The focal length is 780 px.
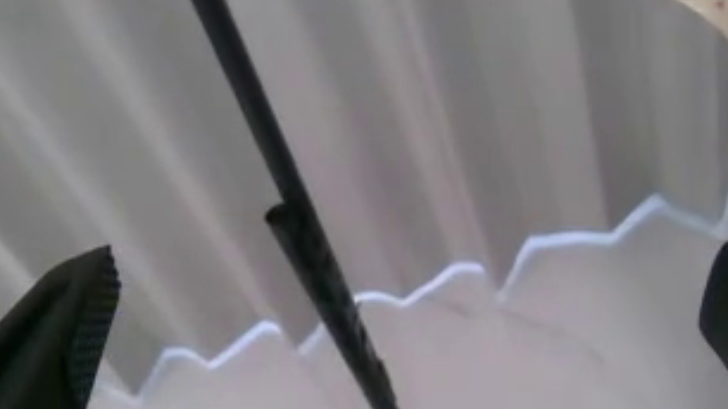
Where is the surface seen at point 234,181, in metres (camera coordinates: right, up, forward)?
(-0.226, 0.036, 1.354)

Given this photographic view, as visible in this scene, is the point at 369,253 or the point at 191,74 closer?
the point at 191,74

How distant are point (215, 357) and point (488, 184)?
65.4cm

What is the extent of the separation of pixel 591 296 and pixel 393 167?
427mm

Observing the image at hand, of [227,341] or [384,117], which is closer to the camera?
[384,117]

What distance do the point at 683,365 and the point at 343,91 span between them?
70.9 cm

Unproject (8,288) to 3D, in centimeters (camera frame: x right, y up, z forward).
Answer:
(-65.5, -15.6, 139.5)

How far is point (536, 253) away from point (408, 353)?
1.064 feet

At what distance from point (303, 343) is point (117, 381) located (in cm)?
39.0

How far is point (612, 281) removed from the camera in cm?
140.3

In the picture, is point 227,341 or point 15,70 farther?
point 227,341

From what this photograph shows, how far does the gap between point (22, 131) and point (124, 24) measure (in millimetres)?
259

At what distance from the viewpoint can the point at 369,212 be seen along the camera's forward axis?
4.717 feet

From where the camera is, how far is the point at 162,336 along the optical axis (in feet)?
5.12

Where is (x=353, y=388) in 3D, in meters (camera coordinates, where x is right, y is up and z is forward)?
(-0.020, -0.342, 1.400)

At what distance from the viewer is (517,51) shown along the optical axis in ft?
4.18

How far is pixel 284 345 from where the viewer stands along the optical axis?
153.2 centimetres

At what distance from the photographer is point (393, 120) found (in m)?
1.33

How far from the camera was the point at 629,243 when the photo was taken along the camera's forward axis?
4.781 feet

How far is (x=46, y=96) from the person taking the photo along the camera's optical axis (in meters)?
1.22

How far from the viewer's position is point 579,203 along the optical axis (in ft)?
4.80
